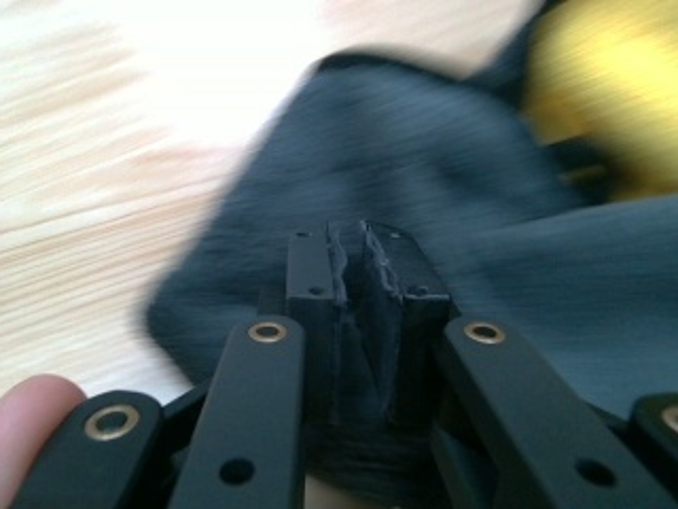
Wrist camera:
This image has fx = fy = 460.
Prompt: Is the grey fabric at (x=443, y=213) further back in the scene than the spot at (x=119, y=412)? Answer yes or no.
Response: yes

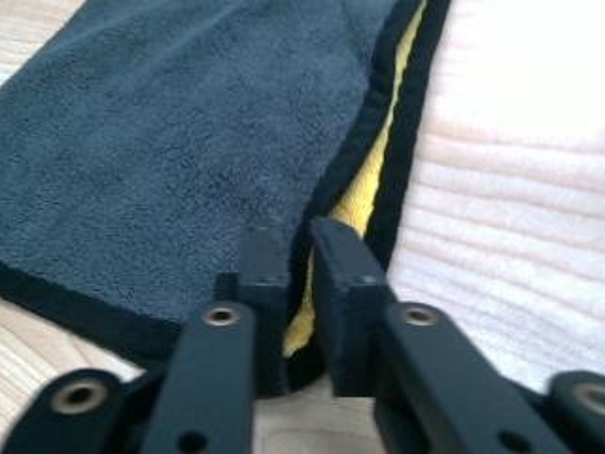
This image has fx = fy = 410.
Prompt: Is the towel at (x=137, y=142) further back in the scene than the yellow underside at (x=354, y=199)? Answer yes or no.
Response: yes

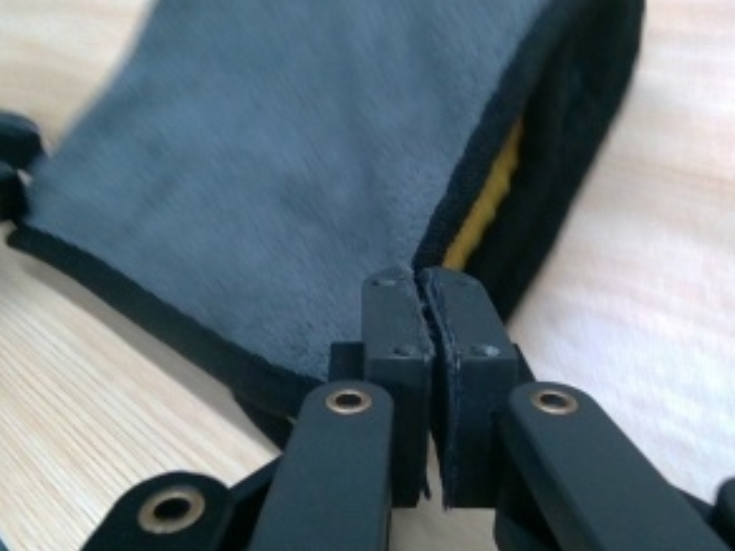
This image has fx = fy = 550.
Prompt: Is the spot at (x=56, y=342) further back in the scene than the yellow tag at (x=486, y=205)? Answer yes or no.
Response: yes

